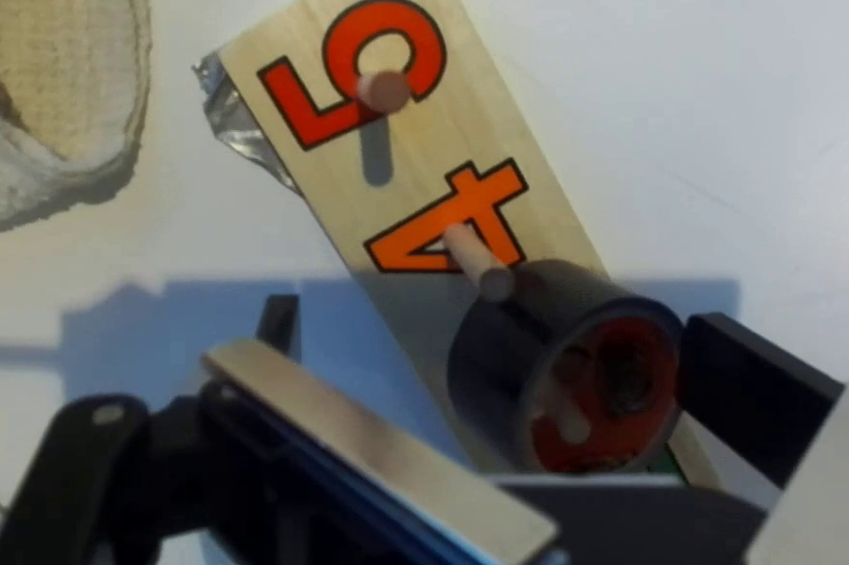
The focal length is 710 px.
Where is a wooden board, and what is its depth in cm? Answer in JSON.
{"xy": [408, 173], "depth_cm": 16.4}
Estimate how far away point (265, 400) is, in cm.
10.8
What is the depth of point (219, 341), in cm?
19.0
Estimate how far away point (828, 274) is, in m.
0.183
